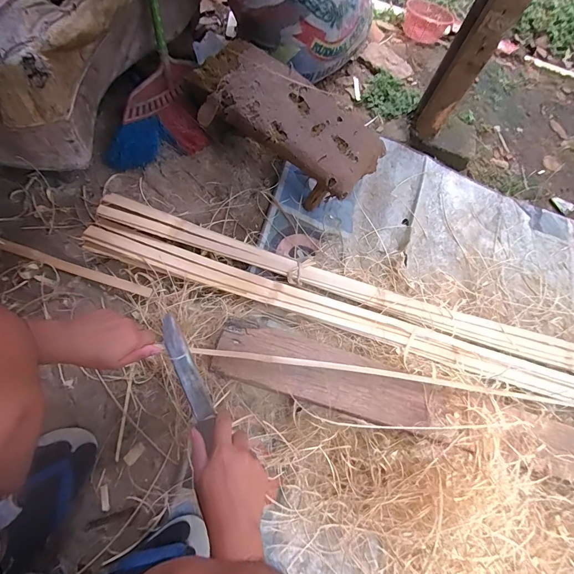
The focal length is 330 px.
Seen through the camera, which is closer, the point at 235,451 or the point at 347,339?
the point at 235,451

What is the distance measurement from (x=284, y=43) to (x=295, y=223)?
41.9 centimetres

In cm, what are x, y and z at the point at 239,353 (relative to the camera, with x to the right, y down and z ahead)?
(-8.1, 11.3, 56.4)

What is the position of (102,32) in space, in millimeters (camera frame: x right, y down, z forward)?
(-346, -476, 622)

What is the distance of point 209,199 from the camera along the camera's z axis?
811 mm

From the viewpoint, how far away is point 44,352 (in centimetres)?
43.1

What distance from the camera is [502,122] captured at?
112.9cm

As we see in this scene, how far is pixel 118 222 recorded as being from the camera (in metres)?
0.713

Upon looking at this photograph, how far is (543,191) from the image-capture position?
1.048 meters

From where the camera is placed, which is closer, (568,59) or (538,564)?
(538,564)

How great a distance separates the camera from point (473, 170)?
1019 mm

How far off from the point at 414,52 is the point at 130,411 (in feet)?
4.721

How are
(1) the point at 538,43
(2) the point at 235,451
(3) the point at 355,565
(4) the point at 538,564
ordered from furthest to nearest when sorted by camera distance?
(1) the point at 538,43
(4) the point at 538,564
(3) the point at 355,565
(2) the point at 235,451

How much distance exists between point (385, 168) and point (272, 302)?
500 millimetres

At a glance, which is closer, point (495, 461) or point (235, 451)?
point (235, 451)

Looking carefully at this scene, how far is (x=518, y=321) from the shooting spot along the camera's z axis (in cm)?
85.1

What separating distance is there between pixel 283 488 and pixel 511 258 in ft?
2.778

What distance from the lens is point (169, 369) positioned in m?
0.624

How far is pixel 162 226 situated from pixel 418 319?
2.040ft

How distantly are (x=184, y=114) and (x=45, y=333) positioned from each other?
608mm

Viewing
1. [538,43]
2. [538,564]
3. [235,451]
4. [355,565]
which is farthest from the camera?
[538,43]

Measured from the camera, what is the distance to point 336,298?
30.57 inches

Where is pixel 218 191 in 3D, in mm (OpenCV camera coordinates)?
(-170, -235, 821)
